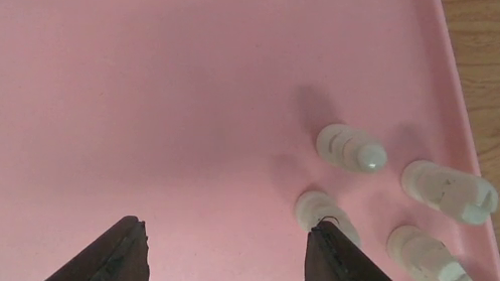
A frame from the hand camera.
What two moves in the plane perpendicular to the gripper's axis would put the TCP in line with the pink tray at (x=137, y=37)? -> left by 3.8 cm; up by 2.7 cm
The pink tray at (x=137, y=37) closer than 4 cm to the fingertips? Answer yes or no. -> no
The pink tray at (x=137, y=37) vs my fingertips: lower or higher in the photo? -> higher
